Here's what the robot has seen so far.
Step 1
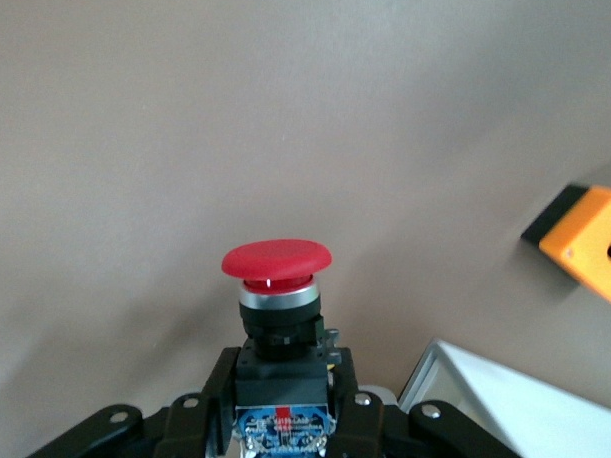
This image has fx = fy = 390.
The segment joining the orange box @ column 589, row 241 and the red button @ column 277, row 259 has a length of 31.6 centimeters.
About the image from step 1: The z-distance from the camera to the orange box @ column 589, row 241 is 32.7 centimeters.
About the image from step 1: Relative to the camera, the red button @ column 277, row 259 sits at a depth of 14.0 centimeters.
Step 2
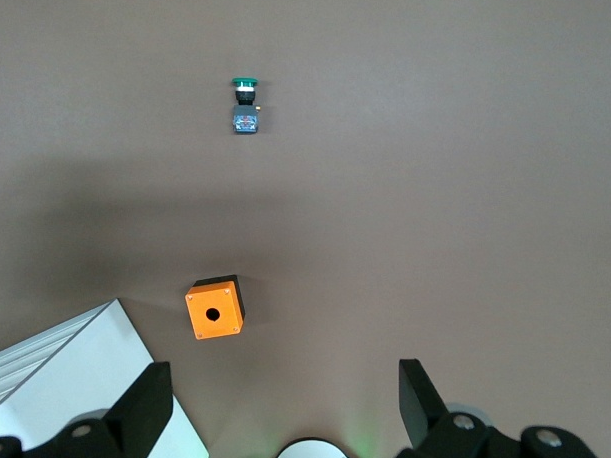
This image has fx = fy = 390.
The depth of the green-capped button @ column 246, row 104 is 58.0 centimeters.
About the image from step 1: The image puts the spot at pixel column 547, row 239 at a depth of 35.7 centimeters.
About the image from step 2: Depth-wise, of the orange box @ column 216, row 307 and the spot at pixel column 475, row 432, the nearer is the spot at pixel column 475, row 432.
